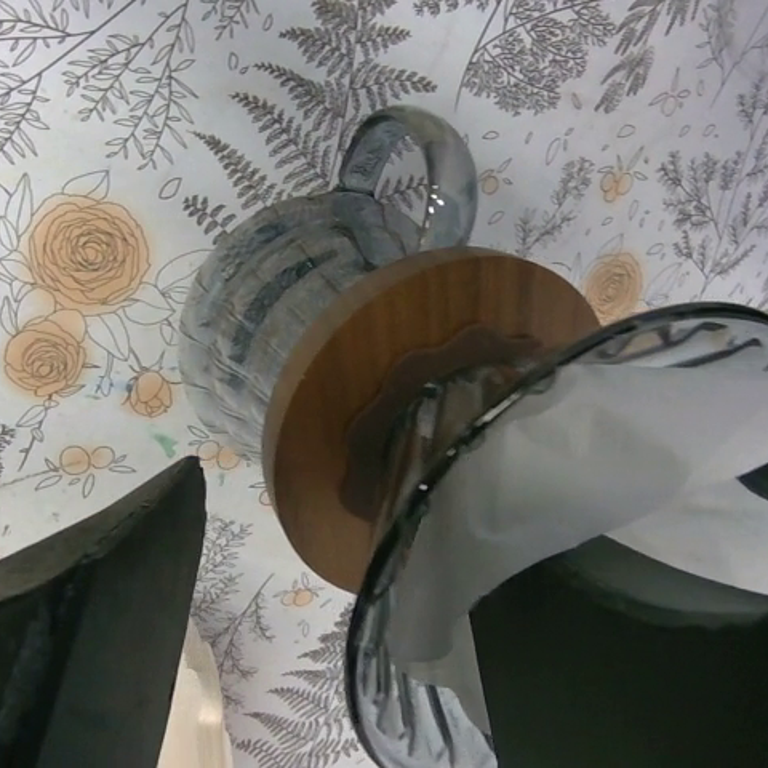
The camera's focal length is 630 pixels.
<question>Measure how far the wooden stand located at column 412, row 308 is from the gripper's fingertips. Give it in cm. Answer in JSON.</question>
<answer>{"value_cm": 4.4}</answer>
